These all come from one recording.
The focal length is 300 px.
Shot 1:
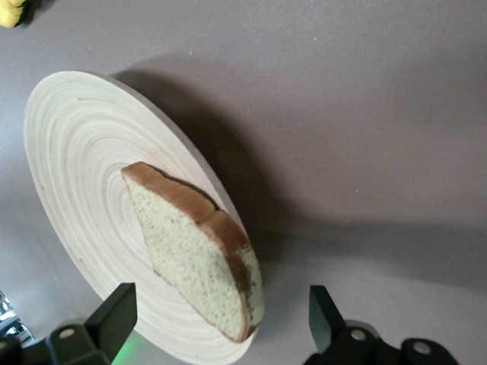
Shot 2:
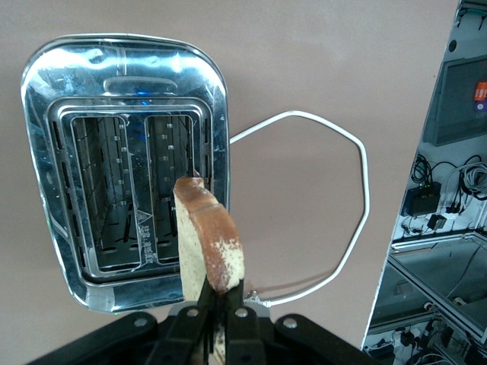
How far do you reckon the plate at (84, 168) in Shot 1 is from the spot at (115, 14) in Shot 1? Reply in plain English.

Somewhere around 157 mm.

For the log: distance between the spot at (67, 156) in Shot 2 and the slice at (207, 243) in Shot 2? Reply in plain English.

Straight line: 154 mm.

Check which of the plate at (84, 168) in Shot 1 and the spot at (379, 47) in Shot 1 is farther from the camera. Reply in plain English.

The plate at (84, 168) in Shot 1, it's more distant.

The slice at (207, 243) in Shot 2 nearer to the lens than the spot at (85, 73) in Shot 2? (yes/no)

yes

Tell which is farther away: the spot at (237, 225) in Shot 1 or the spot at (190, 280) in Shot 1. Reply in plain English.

The more distant is the spot at (190, 280) in Shot 1.

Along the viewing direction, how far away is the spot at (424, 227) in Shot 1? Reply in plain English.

Roughly 159 mm from the viewpoint.

